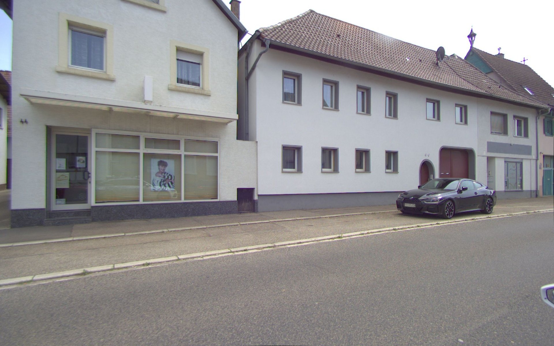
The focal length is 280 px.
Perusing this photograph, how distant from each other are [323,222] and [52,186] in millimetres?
7793

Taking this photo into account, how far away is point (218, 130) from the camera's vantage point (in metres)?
9.86

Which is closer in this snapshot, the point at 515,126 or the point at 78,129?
the point at 78,129

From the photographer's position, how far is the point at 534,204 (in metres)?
13.5

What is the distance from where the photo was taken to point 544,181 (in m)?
21.7

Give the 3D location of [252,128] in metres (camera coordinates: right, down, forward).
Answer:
(-1.01, -1.69, 10.67)

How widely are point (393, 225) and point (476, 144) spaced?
500 inches

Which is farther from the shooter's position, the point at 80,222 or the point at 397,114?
the point at 397,114

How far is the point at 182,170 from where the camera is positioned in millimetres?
9361

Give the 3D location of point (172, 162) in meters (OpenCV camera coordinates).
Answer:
(-3.47, -0.40, 9.30)

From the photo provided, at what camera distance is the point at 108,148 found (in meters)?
8.17

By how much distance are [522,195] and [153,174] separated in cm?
2215

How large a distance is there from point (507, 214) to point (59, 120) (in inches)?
599

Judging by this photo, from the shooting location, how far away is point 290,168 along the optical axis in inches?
455

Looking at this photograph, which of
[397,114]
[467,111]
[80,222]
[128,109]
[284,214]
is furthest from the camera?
[467,111]

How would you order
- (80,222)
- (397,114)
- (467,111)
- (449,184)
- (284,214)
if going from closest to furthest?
(80,222) → (284,214) → (449,184) → (397,114) → (467,111)

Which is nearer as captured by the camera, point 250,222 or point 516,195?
point 250,222

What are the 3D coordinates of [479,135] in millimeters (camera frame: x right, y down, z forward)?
(12198, -2346, 17293)

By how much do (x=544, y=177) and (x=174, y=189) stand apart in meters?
26.7

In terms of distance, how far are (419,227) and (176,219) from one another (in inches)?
278

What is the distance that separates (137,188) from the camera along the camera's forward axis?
28.1 feet

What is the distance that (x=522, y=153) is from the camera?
19.4m

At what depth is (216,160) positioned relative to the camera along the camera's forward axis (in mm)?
9789
